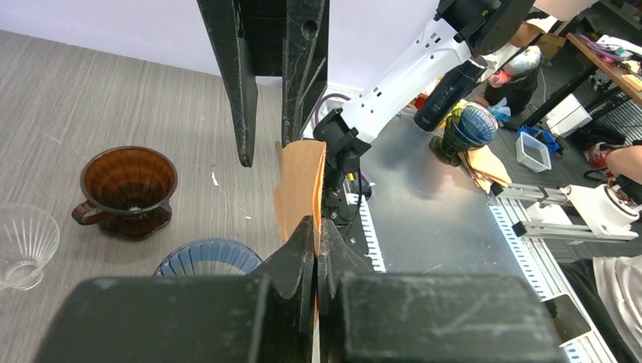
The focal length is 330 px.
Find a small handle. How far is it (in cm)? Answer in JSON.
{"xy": [85, 219], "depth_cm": 38.1}
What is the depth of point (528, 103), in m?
3.150
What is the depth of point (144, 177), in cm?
45.6
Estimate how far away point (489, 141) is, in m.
0.738
